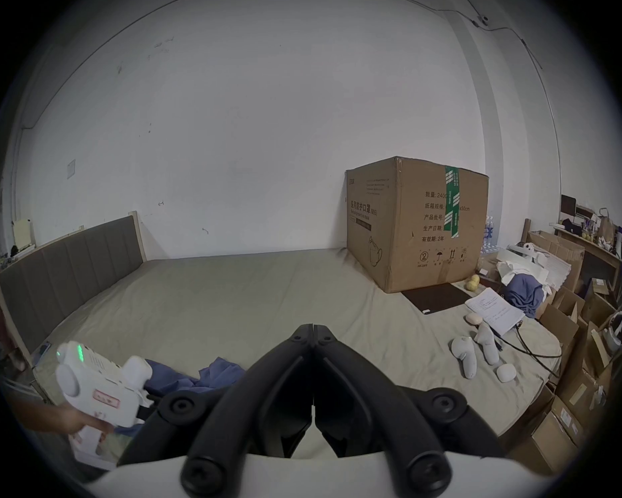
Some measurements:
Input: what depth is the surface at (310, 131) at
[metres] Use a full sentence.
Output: The camera is separated from the surface at (310, 131) by 1.016 m.
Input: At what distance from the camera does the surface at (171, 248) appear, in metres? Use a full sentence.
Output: The depth at the surface at (171, 248) is 1.125 m.
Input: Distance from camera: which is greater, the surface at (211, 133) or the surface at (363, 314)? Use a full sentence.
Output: As for the surface at (211, 133) and the surface at (363, 314), the farther away is the surface at (211, 133).
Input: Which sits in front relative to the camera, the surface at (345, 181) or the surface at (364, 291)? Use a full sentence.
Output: When the surface at (345, 181) and the surface at (364, 291) are compared by distance to the camera, the closer is the surface at (364, 291).
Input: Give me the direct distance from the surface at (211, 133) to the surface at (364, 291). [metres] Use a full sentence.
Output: Measured in 3D, the distance from the surface at (211, 133) to the surface at (364, 291) is 1.237 m.
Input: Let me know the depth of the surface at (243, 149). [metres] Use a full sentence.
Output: The surface at (243, 149) sits 1.007 m from the camera.
